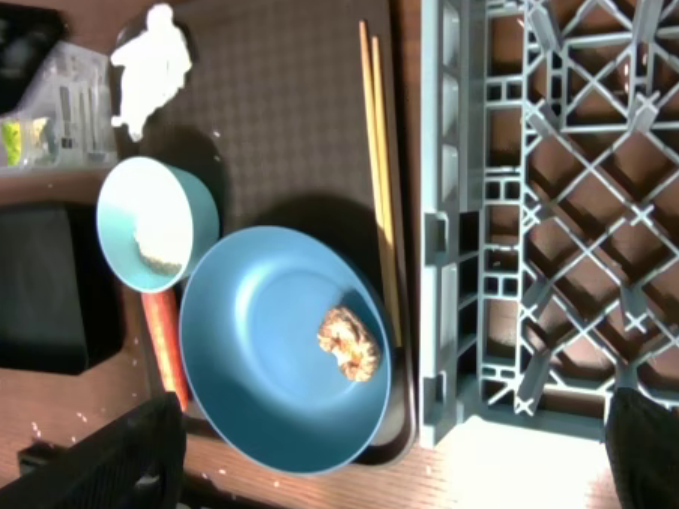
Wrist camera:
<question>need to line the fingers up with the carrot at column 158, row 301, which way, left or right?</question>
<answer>left</answer>
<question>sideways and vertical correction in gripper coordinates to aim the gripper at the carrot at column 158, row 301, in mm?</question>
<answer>left: 231 millimetres / down: 162 millimetres</answer>
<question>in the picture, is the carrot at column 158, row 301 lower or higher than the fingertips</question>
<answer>higher</answer>
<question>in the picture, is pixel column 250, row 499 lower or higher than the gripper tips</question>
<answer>lower</answer>
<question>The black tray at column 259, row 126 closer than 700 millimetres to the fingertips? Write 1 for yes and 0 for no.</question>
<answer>1</answer>
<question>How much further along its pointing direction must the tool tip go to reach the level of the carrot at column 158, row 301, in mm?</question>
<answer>327 millimetres</answer>
